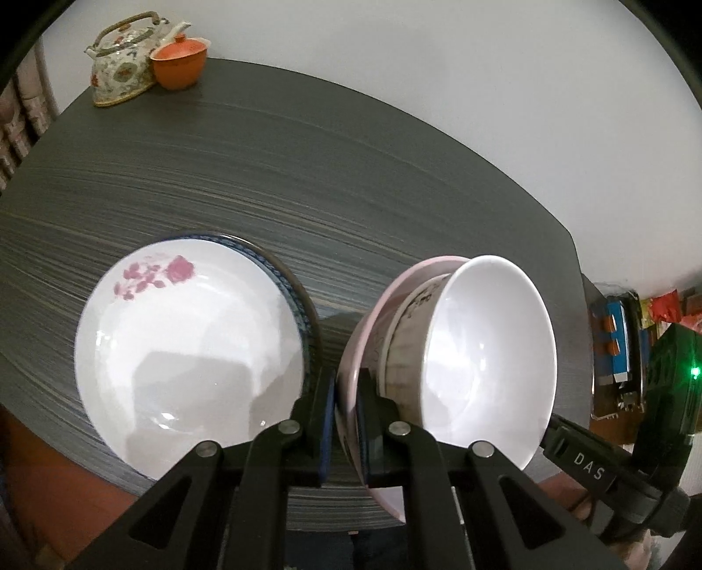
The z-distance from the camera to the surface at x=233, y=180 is 205 mm.
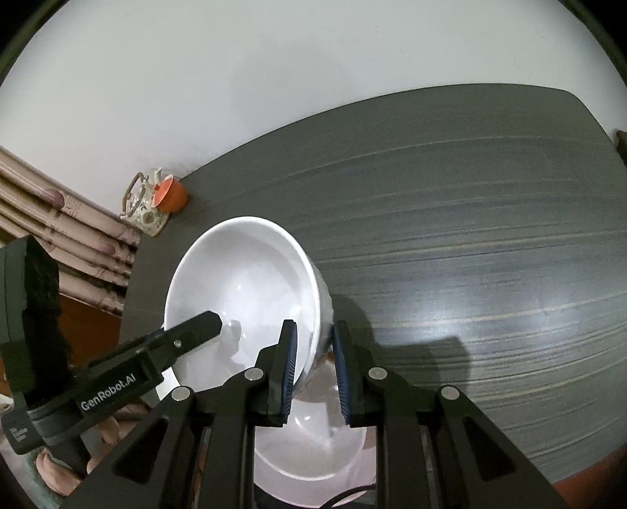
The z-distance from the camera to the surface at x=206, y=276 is 170 mm.
